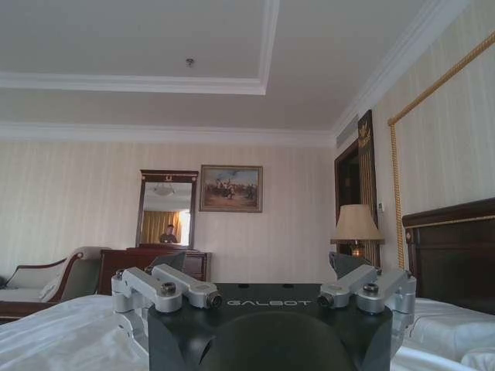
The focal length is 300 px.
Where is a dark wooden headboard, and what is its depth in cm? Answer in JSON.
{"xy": [451, 239], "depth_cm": 163.9}
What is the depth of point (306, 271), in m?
3.698
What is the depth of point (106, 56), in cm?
270.9
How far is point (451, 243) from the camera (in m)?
1.639
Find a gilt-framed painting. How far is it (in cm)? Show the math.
Position in the image: (230, 188)
Opposite edges: (201, 188), (262, 189)
Span in the image = √((262 - 201)² + (189 - 188)²) = 61 px
True span ≈ 78.1 cm
Depth = focal length · true span / span in the image = 300 · 78.1 / 61 = 384.1 cm
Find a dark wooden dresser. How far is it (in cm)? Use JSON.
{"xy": [114, 259], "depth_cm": 325.7}
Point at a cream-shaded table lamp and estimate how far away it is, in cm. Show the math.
Position in the image: (356, 227)
Opposite edges: (330, 241), (373, 221)
Span in the image = √((373 - 330)² + (241 - 221)²) = 47 px
True span ≈ 38.3 cm
Depth = focal length · true span / span in the image = 300 · 38.3 / 47 = 244.5 cm
